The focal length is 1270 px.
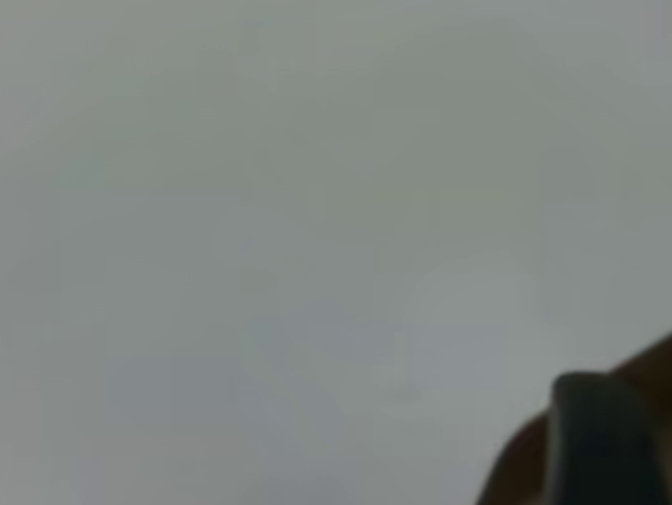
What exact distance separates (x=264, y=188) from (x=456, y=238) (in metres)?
0.09

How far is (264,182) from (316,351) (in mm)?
78

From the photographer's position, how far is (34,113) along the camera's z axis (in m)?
0.58

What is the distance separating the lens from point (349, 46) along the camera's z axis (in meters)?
0.57

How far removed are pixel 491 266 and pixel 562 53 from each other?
0.10 m

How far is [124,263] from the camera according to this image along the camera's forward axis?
55.6 cm

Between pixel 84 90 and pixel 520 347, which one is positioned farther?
pixel 84 90

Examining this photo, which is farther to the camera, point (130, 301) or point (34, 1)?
point (34, 1)

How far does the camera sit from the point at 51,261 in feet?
1.83

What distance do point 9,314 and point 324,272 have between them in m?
0.14

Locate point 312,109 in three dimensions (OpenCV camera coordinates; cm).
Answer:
(-1.1, -6.4, 56.6)

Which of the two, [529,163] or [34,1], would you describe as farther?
[34,1]

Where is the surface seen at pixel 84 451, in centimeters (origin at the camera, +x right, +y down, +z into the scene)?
(-10.3, 8.2, 53.9)

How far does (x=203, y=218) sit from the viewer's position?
0.56m

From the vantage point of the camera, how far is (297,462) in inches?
20.90

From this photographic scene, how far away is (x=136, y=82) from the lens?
0.57 m

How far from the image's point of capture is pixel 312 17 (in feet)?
1.89

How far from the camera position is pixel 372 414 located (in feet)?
1.75

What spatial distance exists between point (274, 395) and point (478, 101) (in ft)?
0.51

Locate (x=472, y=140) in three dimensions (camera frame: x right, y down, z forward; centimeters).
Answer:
(6.0, -4.9, 55.6)

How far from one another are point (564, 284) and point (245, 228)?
139 millimetres
